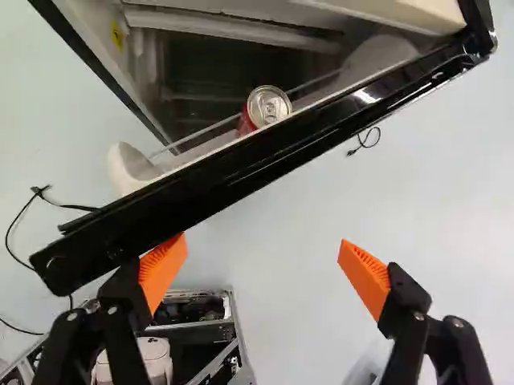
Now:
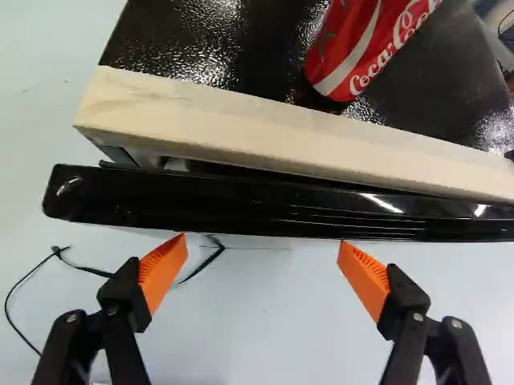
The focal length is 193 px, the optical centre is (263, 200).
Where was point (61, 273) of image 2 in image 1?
[47, 211]
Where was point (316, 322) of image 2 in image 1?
[298, 228]
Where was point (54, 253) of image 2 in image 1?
[35, 193]
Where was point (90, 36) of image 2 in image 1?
out of view
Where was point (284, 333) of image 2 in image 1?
[271, 239]
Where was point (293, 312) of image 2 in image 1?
[277, 222]
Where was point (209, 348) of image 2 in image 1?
[207, 257]
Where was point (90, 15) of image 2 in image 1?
out of view
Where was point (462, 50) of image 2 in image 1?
out of view
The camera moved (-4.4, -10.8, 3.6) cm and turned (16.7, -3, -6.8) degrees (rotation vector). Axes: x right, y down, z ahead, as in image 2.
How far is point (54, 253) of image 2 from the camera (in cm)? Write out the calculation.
Match in image 1: (35, 193)
Lens distortion: too large to triangulate
Depth ≈ 69.9 cm
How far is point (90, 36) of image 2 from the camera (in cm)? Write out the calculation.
Match in image 1: out of view, so can't triangulate
Depth ≈ 95.8 cm
